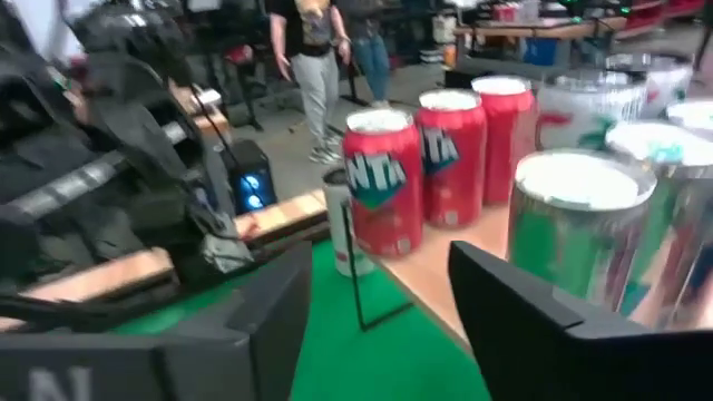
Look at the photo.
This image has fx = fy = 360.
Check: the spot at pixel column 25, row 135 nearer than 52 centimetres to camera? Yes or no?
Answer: yes
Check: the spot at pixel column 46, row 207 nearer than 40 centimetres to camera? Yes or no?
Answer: yes
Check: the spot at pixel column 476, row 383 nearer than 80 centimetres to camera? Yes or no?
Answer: yes
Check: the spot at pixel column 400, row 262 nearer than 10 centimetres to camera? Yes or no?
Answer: no
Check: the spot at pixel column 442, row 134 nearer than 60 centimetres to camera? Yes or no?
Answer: yes
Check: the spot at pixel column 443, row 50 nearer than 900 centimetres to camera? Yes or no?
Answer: yes
